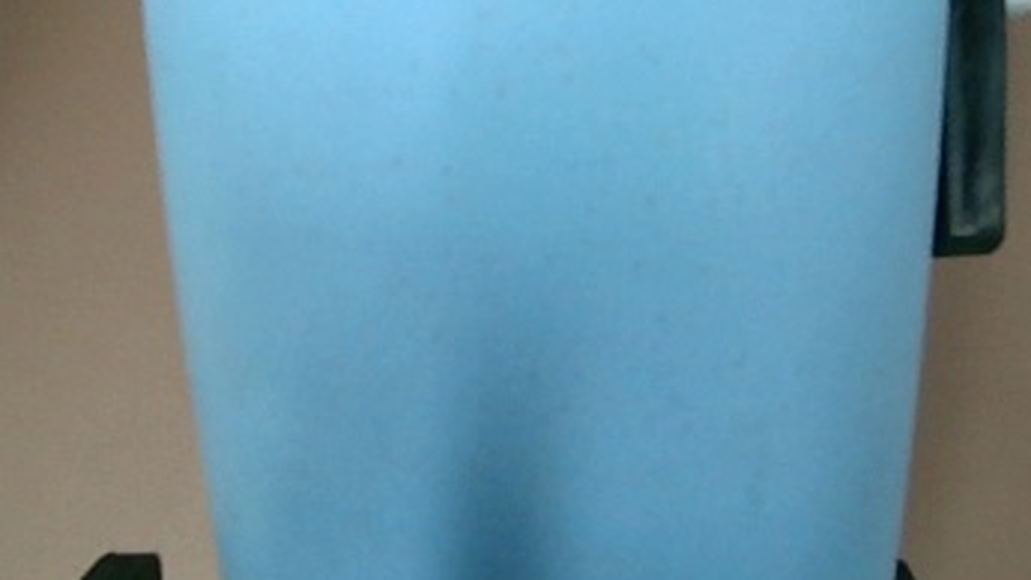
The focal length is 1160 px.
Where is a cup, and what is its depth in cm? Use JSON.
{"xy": [551, 219], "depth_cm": 7.8}
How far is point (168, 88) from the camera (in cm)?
8.6
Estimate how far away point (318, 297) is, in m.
0.08
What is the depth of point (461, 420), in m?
0.08
